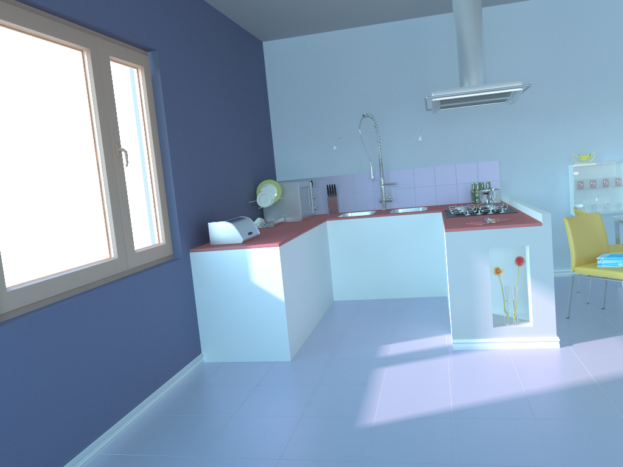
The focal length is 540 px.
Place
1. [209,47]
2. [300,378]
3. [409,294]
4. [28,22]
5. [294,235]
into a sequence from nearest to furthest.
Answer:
[28,22] → [300,378] → [294,235] → [209,47] → [409,294]

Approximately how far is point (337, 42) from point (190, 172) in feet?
7.93

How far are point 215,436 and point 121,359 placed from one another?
24.1 inches

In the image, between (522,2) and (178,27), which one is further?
(522,2)

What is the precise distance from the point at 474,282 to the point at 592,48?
2.82m

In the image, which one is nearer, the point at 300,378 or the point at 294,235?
the point at 300,378

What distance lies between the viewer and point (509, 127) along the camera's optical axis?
495 cm

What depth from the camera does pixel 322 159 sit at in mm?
5362

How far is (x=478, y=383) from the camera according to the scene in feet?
9.18

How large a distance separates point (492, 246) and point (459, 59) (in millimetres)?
1551

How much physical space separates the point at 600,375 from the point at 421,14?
3490 mm

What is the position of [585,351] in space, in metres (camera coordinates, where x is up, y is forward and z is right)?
(-0.68, 3.09, 1.57)

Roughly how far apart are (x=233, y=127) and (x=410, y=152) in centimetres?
177

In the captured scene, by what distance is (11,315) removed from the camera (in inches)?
82.0

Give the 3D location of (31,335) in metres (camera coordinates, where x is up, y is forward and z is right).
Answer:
(-0.40, 2.09, -1.08)

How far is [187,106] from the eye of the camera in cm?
358

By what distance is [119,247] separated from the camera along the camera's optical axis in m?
2.78

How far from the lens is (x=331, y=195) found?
17.5ft

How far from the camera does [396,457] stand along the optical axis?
7.08ft

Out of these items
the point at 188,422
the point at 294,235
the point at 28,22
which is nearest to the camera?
the point at 28,22

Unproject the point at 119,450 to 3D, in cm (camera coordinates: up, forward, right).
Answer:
(-98, 244, -87)

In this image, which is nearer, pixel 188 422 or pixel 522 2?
pixel 188 422

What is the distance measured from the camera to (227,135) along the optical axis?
13.9ft
